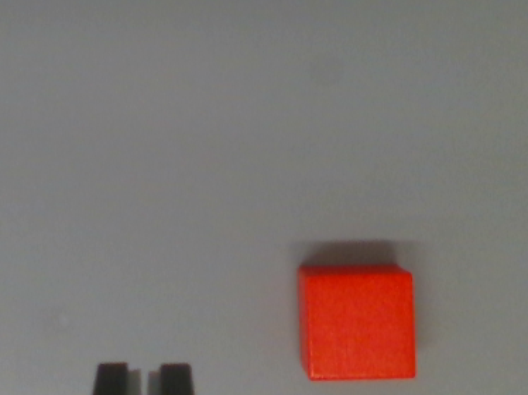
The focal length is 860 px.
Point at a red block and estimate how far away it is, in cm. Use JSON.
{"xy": [356, 309], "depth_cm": 36.0}
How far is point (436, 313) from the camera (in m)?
0.38
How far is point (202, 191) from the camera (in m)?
0.38
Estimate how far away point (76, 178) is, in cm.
38.1
